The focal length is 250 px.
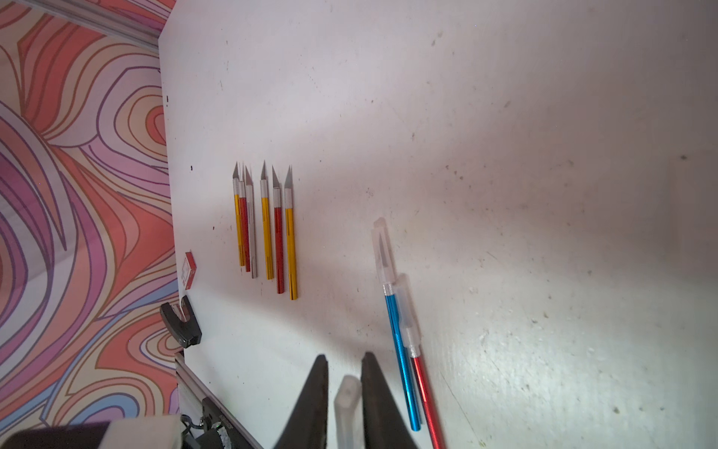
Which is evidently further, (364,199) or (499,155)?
(364,199)

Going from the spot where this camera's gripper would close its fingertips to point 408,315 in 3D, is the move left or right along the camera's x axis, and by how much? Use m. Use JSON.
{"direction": "right", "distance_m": 0.045}

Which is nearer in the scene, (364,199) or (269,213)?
(364,199)

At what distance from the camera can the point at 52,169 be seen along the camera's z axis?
0.495m

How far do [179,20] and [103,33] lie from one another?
0.751 ft

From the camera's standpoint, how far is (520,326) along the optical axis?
0.143 metres

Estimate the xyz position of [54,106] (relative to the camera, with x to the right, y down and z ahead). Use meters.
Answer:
(-0.582, -0.219, 0.499)

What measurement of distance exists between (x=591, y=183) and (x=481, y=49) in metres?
0.090

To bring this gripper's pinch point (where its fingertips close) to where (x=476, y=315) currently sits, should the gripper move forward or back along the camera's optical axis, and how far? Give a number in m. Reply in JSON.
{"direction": "forward", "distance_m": 0.063}

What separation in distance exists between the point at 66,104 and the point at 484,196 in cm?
77.7

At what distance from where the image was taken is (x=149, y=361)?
59.6 centimetres

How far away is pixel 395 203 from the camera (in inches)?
7.53

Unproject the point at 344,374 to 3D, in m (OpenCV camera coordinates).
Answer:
(-0.003, 0.133, 0.239)

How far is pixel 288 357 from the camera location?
0.300 m

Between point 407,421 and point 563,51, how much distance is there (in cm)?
16.7

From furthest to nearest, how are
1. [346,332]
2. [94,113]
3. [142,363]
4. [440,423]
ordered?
[142,363]
[94,113]
[346,332]
[440,423]

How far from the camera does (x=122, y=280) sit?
567 millimetres

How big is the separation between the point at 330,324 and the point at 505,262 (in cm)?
16.6

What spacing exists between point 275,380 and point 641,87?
1.285 feet

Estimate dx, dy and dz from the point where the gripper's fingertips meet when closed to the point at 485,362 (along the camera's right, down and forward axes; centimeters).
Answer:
(8.6, 3.0, 6.1)

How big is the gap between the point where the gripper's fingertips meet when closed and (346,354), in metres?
0.154

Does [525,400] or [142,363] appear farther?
[142,363]

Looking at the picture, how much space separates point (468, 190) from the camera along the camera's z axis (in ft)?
0.514

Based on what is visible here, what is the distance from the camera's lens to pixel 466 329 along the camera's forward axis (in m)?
0.163

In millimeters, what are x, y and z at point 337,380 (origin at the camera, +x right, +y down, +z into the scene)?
(-10, 143, 247)

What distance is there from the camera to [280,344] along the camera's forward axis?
309 mm

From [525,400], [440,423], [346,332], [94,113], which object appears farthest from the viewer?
[94,113]
